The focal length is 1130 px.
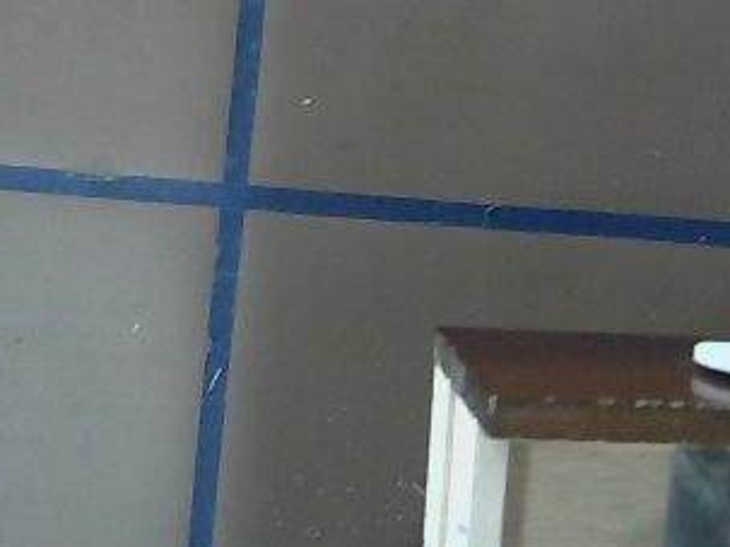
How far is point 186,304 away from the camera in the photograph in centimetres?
43.8

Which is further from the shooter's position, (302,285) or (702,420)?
(302,285)

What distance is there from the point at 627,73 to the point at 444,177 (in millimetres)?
79

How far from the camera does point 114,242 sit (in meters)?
0.43

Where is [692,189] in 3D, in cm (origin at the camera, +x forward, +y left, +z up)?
(44.4, -12.4, 3.3)

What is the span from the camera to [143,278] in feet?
1.42

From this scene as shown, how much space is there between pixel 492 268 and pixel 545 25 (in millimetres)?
95

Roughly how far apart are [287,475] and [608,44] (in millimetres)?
209

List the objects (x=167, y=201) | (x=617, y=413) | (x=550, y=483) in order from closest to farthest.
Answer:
(x=617, y=413) → (x=550, y=483) → (x=167, y=201)

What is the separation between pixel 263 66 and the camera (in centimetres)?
42.0

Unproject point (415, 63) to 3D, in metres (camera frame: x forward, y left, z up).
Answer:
(0.424, -0.019, 0.079)

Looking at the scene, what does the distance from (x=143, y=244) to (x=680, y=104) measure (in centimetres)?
21.1

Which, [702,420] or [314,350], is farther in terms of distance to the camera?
[314,350]

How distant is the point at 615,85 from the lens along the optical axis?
0.43 metres

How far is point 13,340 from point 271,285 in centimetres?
10.4

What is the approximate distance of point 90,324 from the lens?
1.430 feet

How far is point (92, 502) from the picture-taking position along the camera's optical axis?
45.2cm

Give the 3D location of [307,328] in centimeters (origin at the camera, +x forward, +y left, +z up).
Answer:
(44.4, 2.3, -2.2)

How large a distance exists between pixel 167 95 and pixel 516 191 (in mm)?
139

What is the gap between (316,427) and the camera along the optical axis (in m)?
0.45

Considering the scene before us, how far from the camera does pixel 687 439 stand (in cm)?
26.2

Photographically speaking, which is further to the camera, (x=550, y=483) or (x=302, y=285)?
(x=302, y=285)

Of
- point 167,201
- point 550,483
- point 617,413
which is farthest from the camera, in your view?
point 167,201
